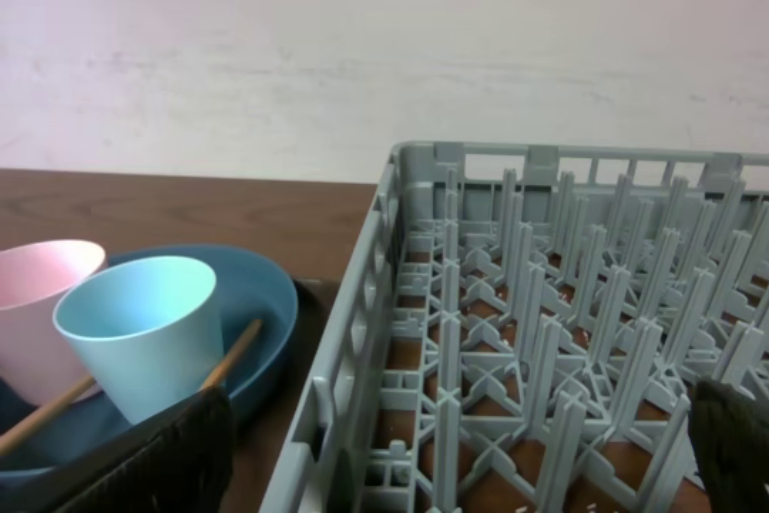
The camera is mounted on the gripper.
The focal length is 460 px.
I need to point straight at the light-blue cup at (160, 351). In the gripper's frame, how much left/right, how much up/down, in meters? 0.150 m to the left and 0.071 m down
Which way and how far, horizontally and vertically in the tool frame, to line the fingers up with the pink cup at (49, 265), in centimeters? 25.9 cm to the left and 5.7 cm down
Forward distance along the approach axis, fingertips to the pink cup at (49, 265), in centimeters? roughly 19.0 cm
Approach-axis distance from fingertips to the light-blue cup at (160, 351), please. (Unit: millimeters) roughly 120 mm
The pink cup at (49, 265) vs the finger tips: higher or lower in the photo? higher
